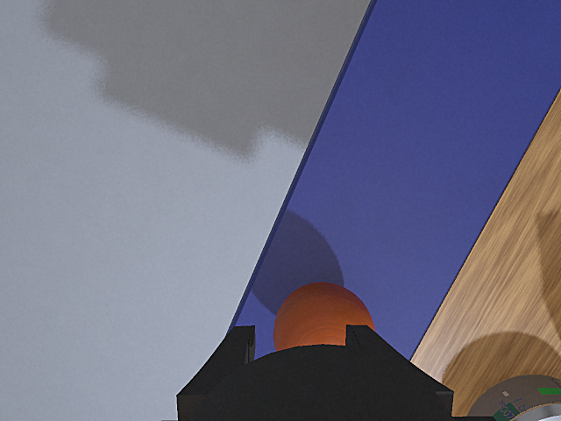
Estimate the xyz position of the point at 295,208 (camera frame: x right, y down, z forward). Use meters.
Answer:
(0.010, -0.001, 0.216)

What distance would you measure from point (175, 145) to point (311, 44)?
47.8 cm

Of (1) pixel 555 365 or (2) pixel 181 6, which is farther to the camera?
(2) pixel 181 6

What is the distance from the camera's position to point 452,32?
196mm

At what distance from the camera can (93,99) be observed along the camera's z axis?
3.228ft

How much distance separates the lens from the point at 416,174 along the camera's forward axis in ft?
0.693

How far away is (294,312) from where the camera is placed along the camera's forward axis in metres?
0.183

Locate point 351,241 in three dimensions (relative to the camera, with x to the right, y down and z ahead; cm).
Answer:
(4.5, 2.0, 22.0)

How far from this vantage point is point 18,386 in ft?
3.798

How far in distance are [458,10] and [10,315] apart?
1410mm

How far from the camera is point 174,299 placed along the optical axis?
1091 mm

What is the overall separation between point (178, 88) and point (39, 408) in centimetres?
116.8

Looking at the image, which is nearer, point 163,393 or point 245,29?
point 245,29

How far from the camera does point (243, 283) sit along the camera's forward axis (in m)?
1.077

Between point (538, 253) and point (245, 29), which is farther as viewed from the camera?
point (245, 29)

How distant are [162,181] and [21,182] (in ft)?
1.400

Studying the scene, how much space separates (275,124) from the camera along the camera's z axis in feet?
3.241

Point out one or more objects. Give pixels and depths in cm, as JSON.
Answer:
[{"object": "ball", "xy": [318, 316], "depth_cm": 17.7}]
